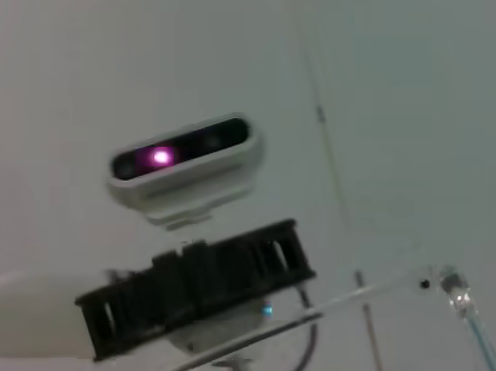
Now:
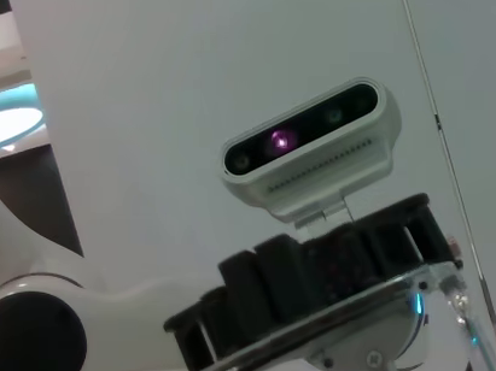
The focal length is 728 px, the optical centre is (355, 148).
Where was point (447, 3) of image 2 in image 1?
[333, 7]
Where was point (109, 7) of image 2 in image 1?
out of view
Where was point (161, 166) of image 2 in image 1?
[31, 148]
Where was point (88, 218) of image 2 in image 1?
out of view
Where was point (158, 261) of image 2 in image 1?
[23, 246]
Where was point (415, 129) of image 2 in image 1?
[297, 126]
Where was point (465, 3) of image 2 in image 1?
[350, 9]
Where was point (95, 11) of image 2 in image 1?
out of view
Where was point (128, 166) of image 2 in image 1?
out of view
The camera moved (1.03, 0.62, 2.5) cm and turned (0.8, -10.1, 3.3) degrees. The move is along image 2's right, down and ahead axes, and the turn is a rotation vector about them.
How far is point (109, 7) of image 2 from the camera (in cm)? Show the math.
Match in image 1: out of view, so can't triangulate
Depth ≈ 69.1 cm
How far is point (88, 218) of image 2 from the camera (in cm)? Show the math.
Match in image 1: out of view, so can't triangulate
Depth ≈ 71.2 cm
